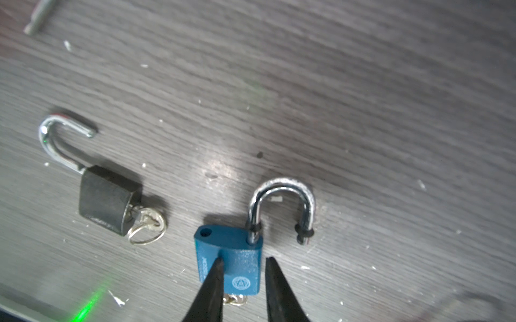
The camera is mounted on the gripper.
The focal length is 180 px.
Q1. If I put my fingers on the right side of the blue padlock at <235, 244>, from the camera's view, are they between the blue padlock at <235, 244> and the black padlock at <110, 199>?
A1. no

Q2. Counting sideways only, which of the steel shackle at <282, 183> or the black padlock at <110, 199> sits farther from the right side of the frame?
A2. the black padlock

